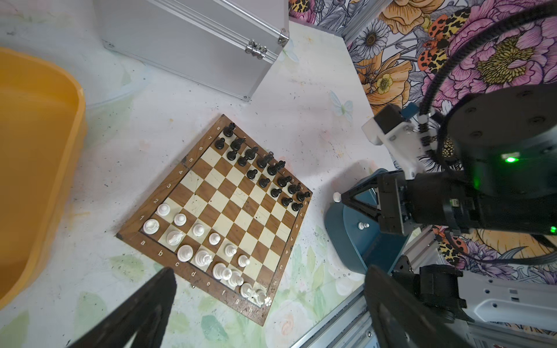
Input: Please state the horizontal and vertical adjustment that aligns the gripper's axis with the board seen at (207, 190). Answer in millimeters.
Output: Left by 99 mm and down by 83 mm
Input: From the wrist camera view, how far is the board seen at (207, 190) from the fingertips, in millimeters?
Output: 241 mm
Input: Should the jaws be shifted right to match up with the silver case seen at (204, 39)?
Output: No
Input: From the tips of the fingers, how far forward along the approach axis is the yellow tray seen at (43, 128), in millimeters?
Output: 181 mm
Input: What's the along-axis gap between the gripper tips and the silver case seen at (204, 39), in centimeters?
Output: 29 cm
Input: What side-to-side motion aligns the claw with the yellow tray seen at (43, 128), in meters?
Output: Left by 0.28 m
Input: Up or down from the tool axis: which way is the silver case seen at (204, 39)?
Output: Up
